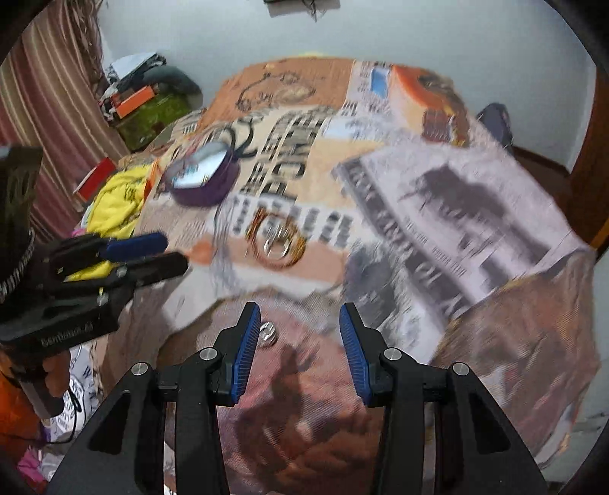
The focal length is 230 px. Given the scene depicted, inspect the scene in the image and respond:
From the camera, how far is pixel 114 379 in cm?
15.0

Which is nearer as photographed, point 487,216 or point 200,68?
point 487,216

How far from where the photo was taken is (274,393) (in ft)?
0.44

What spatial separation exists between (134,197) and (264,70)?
0.56 meters

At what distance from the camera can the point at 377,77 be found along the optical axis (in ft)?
1.70

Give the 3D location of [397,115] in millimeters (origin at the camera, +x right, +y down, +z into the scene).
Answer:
(220, -299, 417)

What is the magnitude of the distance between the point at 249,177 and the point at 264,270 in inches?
5.39

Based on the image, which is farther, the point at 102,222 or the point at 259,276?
the point at 102,222

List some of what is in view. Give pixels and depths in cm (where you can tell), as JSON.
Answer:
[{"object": "striped curtain", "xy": [46, 107]}, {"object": "silver ring", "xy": [267, 333]}, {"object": "box", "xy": [204, 179], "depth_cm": 25.5}]

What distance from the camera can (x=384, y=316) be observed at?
16.1 cm

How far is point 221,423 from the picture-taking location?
0.408 ft

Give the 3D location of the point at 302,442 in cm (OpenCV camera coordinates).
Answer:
(0.3, 11.7, 11.0)

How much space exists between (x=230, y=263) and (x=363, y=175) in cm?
16.8

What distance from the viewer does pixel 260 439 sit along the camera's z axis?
0.374ft

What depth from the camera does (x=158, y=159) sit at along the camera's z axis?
0.52 m

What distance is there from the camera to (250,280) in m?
0.20

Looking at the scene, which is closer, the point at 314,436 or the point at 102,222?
the point at 314,436

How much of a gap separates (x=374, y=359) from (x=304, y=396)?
0.266 feet
